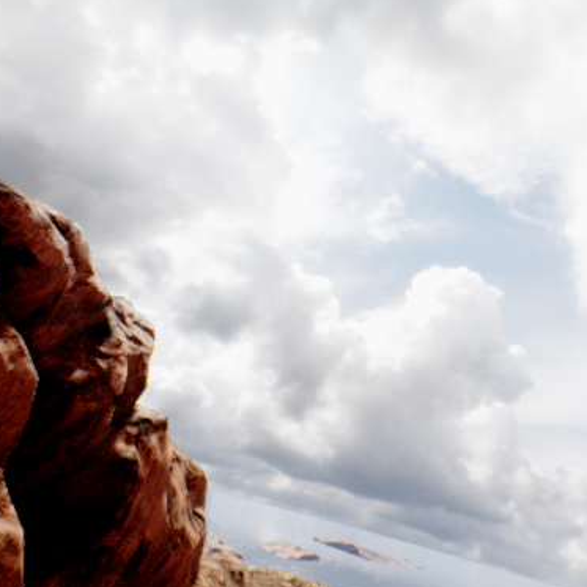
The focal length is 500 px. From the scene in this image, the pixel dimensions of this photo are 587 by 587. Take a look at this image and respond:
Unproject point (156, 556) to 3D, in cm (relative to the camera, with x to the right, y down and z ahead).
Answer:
(-413, 805, 1719)

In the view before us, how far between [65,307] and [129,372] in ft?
13.5

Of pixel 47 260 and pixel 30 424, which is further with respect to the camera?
pixel 30 424

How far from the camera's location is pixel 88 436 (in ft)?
46.2

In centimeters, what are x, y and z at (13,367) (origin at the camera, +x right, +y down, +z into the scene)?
(-504, 126, 995)

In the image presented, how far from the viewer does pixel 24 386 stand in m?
10.3

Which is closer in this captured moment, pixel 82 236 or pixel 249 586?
pixel 82 236

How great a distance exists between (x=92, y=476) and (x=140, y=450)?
1791mm

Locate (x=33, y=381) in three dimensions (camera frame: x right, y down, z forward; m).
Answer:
(-4.94, 1.61, 10.53)

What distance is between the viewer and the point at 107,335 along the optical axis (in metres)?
15.4

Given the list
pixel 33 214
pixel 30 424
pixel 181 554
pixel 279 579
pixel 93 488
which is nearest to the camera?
pixel 33 214

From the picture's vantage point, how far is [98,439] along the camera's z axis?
47.0ft

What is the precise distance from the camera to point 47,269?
11.3 metres

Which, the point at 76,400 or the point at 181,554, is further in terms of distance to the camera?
the point at 181,554

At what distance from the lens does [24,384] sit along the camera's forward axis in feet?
33.7

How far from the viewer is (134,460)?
1489cm

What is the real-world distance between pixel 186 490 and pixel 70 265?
12481 millimetres

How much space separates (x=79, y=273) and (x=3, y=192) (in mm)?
3026

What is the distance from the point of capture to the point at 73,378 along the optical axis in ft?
43.2

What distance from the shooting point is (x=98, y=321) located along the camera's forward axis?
49.5 feet

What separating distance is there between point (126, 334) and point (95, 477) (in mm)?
4407

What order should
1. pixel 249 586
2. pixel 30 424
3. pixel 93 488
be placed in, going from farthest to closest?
1. pixel 249 586
2. pixel 93 488
3. pixel 30 424

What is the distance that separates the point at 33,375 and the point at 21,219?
3.08 metres
